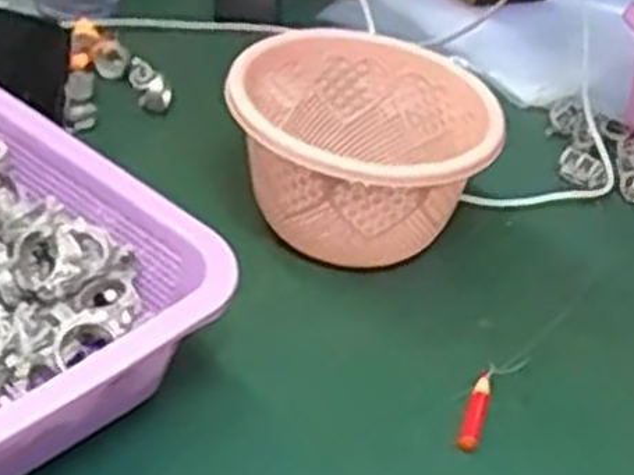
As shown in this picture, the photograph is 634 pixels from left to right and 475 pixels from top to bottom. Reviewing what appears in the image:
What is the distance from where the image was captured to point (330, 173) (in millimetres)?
528

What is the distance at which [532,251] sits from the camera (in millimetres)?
625

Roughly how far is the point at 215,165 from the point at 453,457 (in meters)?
0.271

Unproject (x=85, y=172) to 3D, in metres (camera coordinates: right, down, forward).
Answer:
(-0.106, -0.029, 0.489)

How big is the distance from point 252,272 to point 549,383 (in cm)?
17.6

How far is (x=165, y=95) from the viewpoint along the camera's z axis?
2.312 feet

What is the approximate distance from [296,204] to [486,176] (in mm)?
165

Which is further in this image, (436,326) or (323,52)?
(323,52)

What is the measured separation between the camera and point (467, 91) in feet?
1.950

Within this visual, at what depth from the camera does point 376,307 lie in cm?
56.9

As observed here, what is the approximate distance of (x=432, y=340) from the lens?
0.544 meters

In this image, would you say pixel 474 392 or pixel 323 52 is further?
pixel 323 52

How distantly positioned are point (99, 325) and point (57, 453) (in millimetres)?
68

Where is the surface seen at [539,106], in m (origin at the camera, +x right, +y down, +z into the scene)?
(0.169, -0.099, 0.765)

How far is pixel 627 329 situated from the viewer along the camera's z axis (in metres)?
0.579

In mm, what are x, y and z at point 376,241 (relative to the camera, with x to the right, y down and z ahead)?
(34, 3, 566)

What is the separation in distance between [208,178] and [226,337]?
6.41 inches

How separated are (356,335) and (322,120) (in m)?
0.168

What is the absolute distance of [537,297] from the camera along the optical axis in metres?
0.587

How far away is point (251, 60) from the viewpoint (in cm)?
60.2
